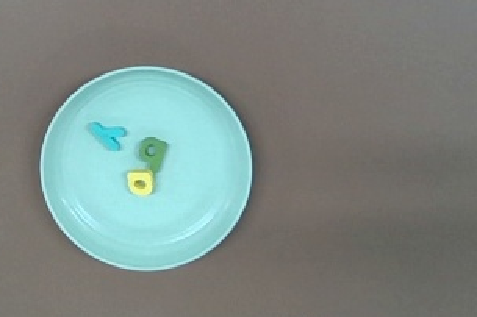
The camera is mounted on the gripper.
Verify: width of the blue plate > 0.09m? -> Yes.
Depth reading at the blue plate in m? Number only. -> 0.597
